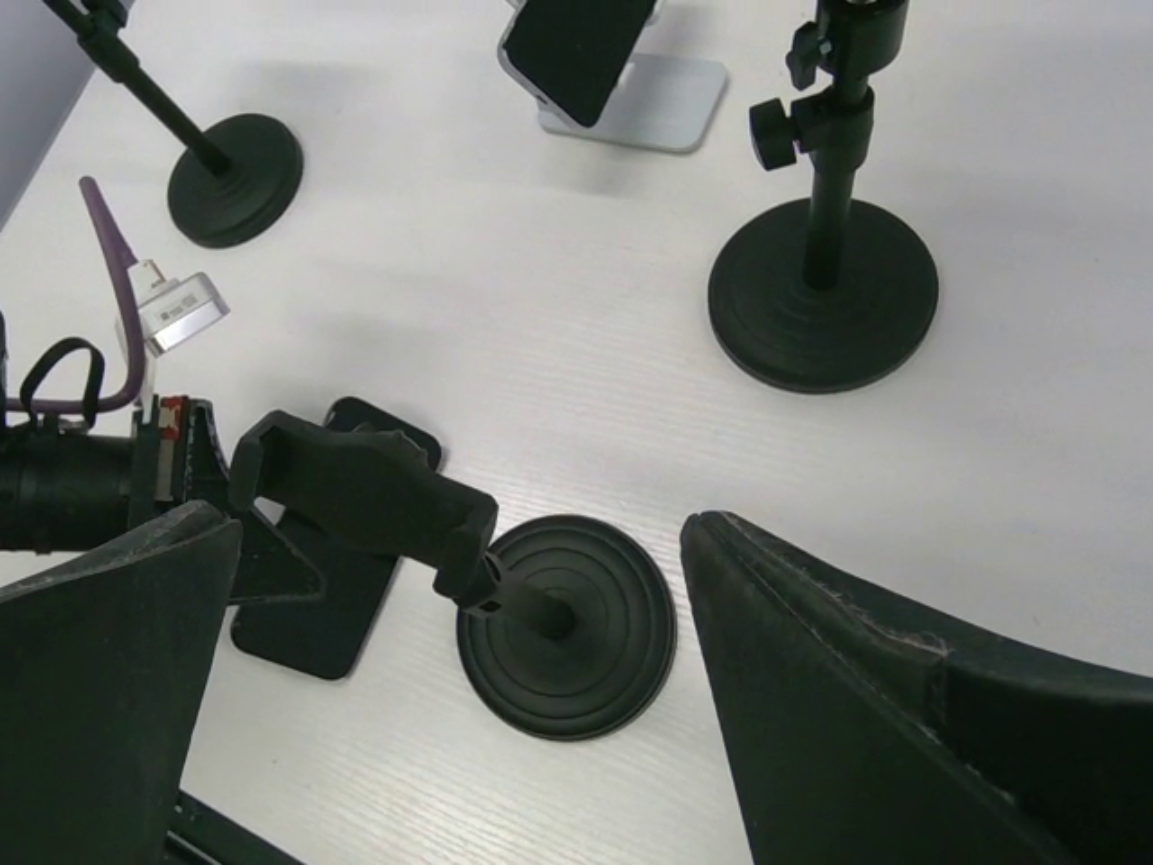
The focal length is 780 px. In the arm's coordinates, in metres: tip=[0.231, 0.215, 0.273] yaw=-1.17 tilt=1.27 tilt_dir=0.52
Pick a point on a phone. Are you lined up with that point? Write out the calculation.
Phone: at (568, 40)
Spot straight below the gripper: (641, 653)
Offset right in the image ~ -0.005 m
Offset up in the image ~ 0.313 m
Image right, in the arm's axes = (cos(yaw), sin(yaw)) = (cos(-1.17), sin(-1.17)) = (0.390, -0.921)
Image up, in the arm's axes = (-sin(yaw), cos(yaw)) = (0.921, 0.390)
Move = offset right * image right + offset up * image up = -0.005 * (0.390, -0.921) + 0.313 * (0.921, 0.390) = (0.286, 0.127) m
New position = tip + move = (0.231, 0.215) + (0.286, 0.127) = (0.517, 0.342) m
Distance to move = sqrt(0.286**2 + 0.127**2) = 0.313 m
Lined up (within 0.02 m)? 0.313 >= 0.02, so no
